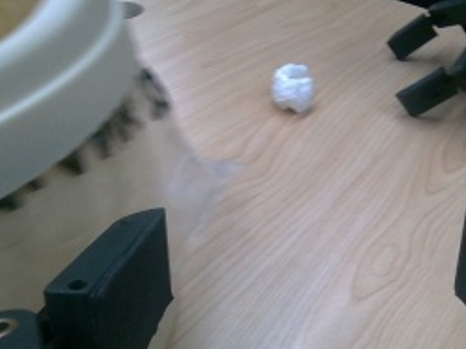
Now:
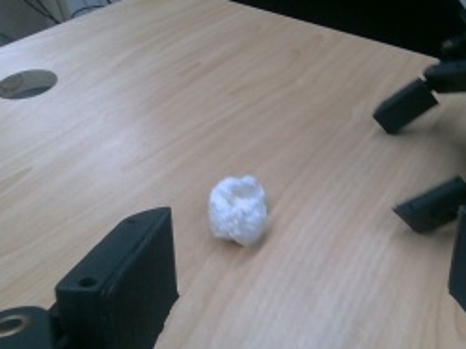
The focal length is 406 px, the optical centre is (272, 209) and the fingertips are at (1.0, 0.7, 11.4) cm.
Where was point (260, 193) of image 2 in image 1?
[310, 77]
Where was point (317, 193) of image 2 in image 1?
[349, 89]
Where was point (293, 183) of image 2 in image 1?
[331, 83]
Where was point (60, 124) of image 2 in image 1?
[151, 37]
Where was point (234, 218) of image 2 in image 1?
[292, 88]
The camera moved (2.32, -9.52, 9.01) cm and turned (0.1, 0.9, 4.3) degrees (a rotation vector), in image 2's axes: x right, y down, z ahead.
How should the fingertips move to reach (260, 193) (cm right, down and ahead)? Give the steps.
In image 1: (310, 77)
Lens distortion: small
Without the rotation = (310, 77) rotated by (-0.1, -0.9, -4.3) degrees = (294, 76)
Disparity in y = 76 - 193 = -117 px
Pixels from centre = 76 - 209 = -133 px
Depth = (focal length * move down - pixels from centre * move ahead) / disparity = (406 * (-9.52) - (-133) * 9.01) / (-117) = (-3865.12 - (-1198.33)) / (-117) = -2666.79 / (-117) = 22.8 cm
Right of the camera = (x - centre x) * depth / focal length = (260 - 272) * 22.8 / 406 = -0.7 cm
Down from the camera = (y - centre y) * depth / focal length = (193 - 209) * 22.8 / 406 = -0.9 cm
Offset = (right, down, depth) - fingertips = (-0.7, -0.9, 22.8) - (1.0, 0.7, 11.4) = (-1.7, -1.6, 11.4) cm
Between the fingers? no
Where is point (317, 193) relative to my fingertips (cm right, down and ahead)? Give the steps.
In image 1: (349, 89)
Lens distortion: small
Without the rotation = (349, 89) rotated by (-0.1, -0.9, -4.3) degrees = (333, 85)
Disparity in y = 85 - 193 = -108 px
Pixels from centre = 85 - 209 = -124 px
Depth = (focal length * move down - pixels from centre * move ahead) / disparity = (406 * (-9.52) - (-124) * 9.01) / (-108) = (-3865.12 - (-1117.24)) / (-108) = -2747.88 / (-108) = 25.4 cm
Right of the camera = (x - centre x) * depth / focal length = (317 - 272) * 25.4 / 406 = 2.8 cm
Down from the camera = (y - centre y) * depth / focal length = (193 - 209) * 25.4 / 406 = -1.0 cm
Offset = (right, down, depth) - fingertips = (2.8, -1.0, 25.4) - (1.0, 0.7, 11.4) = (1.8, -1.7, 14.0) cm
Between the fingers? no
